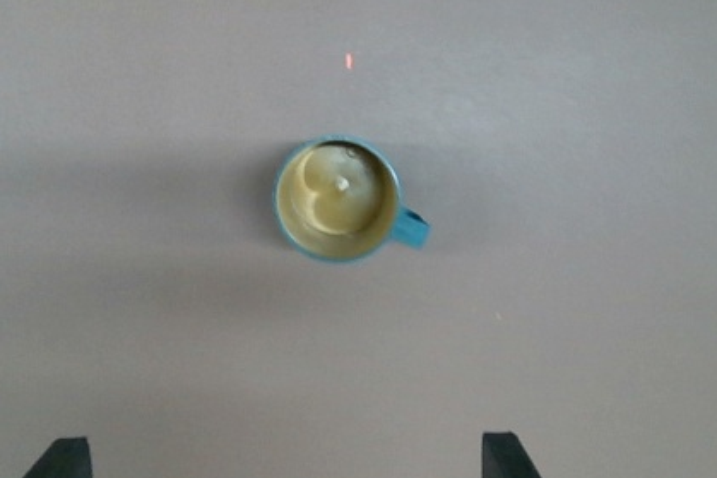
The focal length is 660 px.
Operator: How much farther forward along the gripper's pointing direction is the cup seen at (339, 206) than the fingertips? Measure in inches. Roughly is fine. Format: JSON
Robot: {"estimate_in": 14}
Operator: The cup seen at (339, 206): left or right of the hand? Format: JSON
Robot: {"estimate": "right"}
